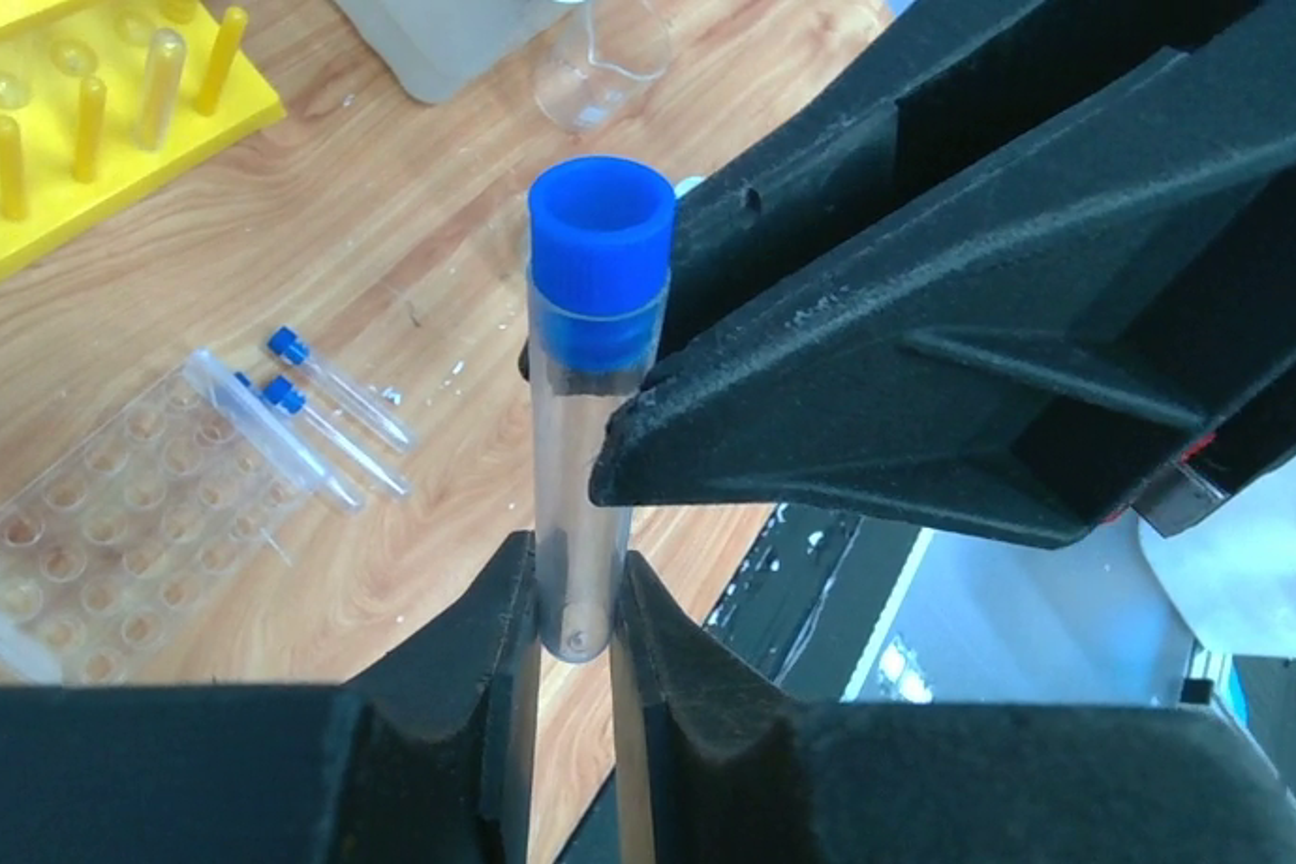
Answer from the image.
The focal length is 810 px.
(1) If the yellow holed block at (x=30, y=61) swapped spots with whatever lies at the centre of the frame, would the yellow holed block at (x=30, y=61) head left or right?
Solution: right
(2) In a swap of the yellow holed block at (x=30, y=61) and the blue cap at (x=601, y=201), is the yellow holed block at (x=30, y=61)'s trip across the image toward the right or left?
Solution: right
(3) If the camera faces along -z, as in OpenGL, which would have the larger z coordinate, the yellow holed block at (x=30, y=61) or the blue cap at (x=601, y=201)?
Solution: the blue cap
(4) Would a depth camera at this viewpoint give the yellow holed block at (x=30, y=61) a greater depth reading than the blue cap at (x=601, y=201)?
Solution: yes
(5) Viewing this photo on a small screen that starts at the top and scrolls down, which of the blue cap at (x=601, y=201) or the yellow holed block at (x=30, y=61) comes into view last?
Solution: the blue cap
